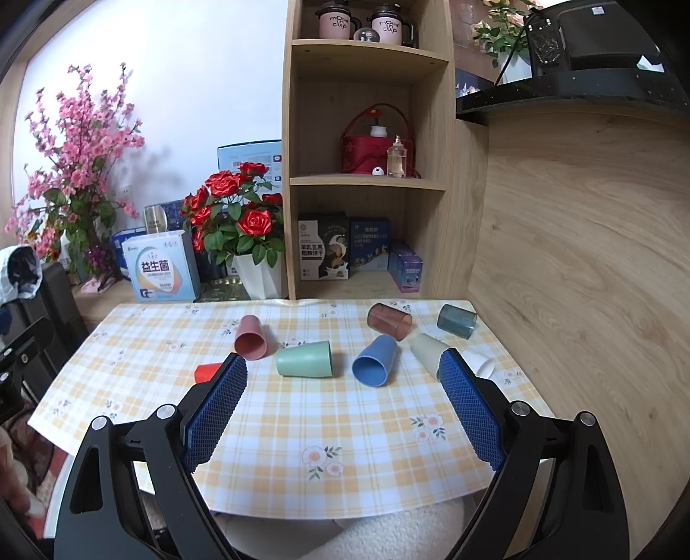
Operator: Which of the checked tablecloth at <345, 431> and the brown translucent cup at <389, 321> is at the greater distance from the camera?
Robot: brown translucent cup
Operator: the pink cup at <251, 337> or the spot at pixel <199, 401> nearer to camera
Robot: spot at pixel <199, 401>
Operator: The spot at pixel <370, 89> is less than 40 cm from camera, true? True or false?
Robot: False
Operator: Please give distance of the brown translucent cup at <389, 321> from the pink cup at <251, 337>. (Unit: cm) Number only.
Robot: 32
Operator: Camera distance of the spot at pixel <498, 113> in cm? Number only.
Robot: 50
